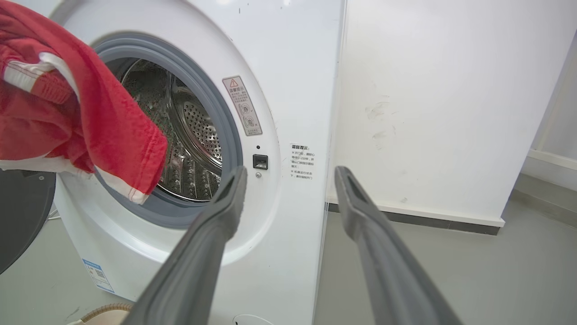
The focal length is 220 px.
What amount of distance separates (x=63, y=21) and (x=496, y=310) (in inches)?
45.93

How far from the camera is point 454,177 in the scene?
2.677 feet

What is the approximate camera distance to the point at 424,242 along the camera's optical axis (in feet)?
2.74

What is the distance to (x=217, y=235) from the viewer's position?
75 millimetres

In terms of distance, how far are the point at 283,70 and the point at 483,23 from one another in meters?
0.77

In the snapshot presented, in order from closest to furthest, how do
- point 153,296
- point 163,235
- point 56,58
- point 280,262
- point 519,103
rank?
point 153,296
point 56,58
point 280,262
point 163,235
point 519,103

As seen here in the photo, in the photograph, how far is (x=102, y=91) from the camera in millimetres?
214

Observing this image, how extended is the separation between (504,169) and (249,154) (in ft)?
3.08

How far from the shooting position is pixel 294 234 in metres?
0.34

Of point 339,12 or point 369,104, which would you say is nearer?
point 339,12

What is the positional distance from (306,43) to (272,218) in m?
0.24

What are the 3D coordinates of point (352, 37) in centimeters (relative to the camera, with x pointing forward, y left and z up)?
(74.0, -22.3, 41.6)

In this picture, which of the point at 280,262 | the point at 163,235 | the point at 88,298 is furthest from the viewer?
the point at 88,298

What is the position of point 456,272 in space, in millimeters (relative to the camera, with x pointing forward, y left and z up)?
(708, -561, -369)

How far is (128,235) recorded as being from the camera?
482 mm

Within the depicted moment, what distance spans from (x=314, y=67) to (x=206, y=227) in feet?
0.72

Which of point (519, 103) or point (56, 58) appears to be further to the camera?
point (519, 103)

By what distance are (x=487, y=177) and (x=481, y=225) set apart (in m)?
0.21

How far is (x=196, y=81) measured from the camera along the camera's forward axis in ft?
1.00

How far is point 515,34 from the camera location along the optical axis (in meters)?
0.62

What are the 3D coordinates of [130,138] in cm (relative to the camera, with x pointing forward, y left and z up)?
(23.5, 16.8, 2.4)

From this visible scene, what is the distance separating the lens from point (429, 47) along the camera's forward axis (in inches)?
27.35

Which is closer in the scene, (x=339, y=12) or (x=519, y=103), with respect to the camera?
(x=339, y=12)
